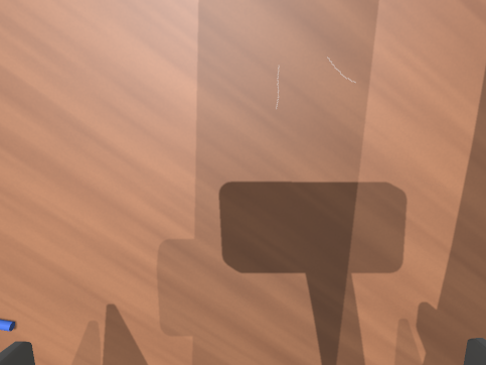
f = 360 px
I'm teleoperating. How do I nudge the gripper in its own frame to get to the spot at pixel (19, 211)? [cm]
Answer:
7.4 cm left, then 2.5 cm up, then 3.8 cm forward
Which way is the spot at pixel (188, 303) from the gripper, left or right?
Answer:
left
Say whether the arm needs to shift left or right to align with the spot at pixel (390, 281).
Answer:
right
tcp to the spot at pixel (390, 281) along the approach axis, how far
[cm]
Answer:
3.8 cm
